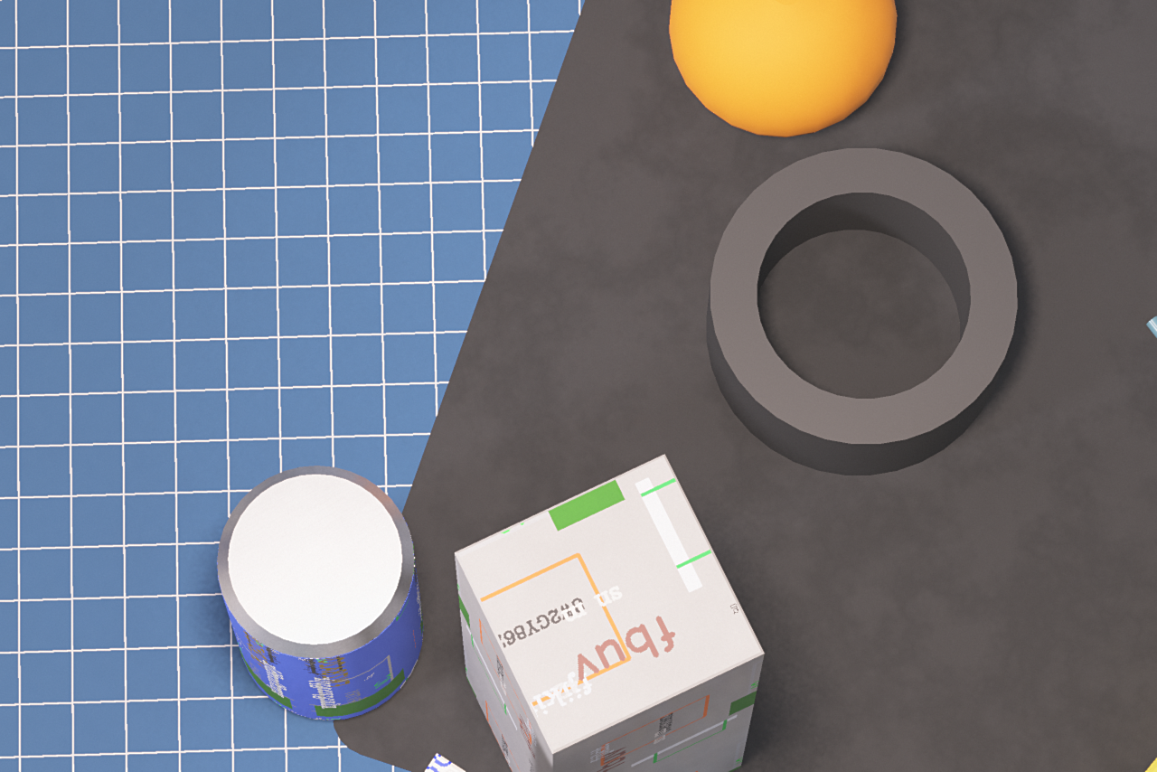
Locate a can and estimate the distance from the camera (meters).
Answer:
(322, 591), 1.638 meters

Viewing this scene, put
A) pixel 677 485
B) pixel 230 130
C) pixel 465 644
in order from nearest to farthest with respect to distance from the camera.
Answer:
pixel 677 485, pixel 465 644, pixel 230 130

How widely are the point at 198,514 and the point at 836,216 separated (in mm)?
254

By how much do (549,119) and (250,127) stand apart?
0.360ft

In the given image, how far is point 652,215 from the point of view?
1.798 meters

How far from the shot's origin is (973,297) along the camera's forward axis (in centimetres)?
174.1

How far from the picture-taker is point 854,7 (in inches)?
68.70

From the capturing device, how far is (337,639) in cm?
163.4

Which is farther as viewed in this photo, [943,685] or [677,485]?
[943,685]

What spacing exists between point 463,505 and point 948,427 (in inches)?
6.99

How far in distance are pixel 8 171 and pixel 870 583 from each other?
0.350 m

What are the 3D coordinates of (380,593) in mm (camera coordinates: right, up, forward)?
(-66, -69, 1638)

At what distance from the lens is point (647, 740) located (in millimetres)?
1598

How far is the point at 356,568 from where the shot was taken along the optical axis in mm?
1640

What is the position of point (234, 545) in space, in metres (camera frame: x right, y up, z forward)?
(-0.115, -0.053, 1.642)

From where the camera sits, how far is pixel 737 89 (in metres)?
1.750

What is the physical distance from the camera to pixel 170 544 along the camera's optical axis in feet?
5.798

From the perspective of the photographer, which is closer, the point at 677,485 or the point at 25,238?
the point at 677,485
